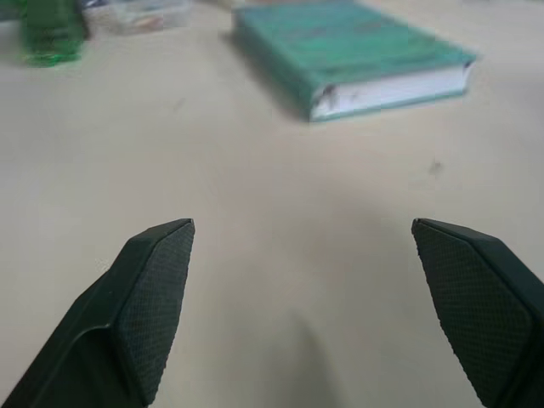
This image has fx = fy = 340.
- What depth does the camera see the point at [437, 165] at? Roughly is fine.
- About 0.22 m.
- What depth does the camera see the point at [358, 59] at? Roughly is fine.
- About 0.28 m.
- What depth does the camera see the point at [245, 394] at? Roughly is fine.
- About 0.12 m.
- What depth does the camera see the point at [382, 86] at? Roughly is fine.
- About 0.26 m.
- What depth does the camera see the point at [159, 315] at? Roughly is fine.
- About 0.07 m.
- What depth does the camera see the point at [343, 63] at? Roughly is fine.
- About 0.27 m.
